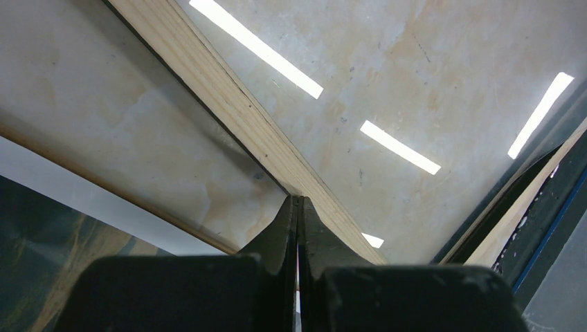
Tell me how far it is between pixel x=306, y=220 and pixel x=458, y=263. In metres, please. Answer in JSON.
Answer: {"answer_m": 0.204}
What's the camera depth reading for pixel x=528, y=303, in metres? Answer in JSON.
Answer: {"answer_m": 0.372}
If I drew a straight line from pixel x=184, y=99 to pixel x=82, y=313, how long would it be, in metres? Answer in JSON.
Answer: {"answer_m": 0.114}
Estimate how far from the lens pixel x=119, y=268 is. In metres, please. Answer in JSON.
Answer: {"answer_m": 0.032}
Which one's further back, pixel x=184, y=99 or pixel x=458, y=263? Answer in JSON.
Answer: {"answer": "pixel x=458, y=263"}
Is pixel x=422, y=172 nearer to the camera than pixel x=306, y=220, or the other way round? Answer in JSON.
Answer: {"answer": "pixel x=306, y=220"}
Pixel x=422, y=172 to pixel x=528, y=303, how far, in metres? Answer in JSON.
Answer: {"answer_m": 0.304}
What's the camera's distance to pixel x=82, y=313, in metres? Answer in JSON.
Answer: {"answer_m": 0.030}
